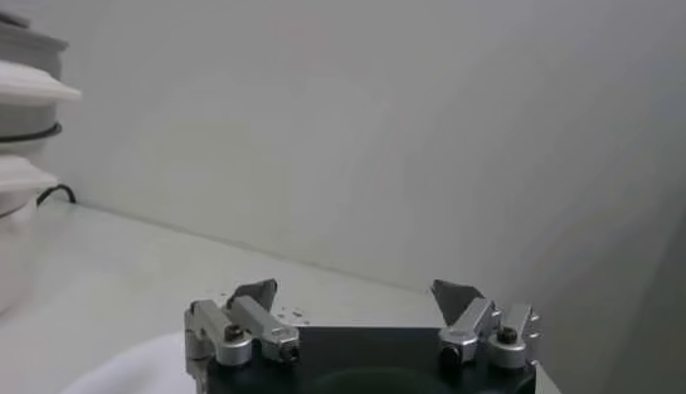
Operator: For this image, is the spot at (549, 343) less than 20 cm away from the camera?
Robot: no
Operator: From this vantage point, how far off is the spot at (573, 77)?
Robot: 51.5 cm
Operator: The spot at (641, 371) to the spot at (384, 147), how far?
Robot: 47.3 cm
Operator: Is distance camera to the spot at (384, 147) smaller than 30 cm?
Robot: no
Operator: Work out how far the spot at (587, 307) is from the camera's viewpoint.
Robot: 57.3 cm
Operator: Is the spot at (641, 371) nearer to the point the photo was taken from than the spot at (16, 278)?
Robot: no
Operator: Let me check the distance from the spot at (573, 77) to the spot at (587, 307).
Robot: 30.9 cm
